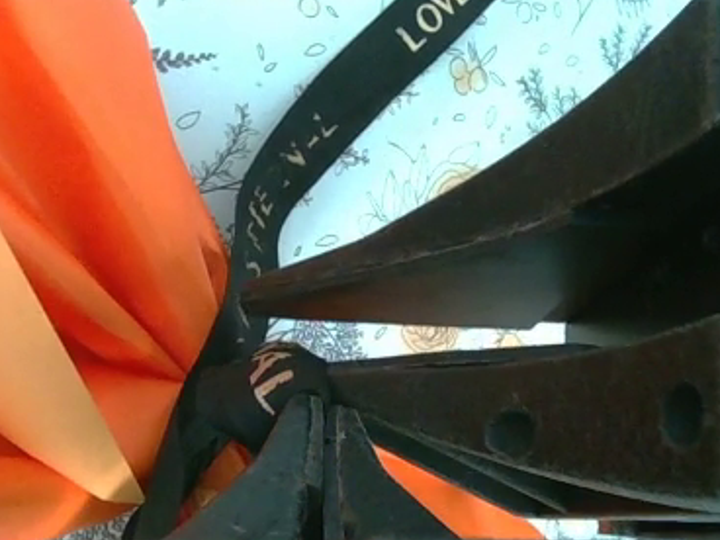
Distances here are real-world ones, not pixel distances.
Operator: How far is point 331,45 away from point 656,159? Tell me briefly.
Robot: approx 0.173m
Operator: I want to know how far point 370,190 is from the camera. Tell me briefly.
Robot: About 0.267m from the camera.
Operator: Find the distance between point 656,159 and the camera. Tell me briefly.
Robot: 0.106m, roughly.
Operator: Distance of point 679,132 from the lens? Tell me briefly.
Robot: 0.103m or so.
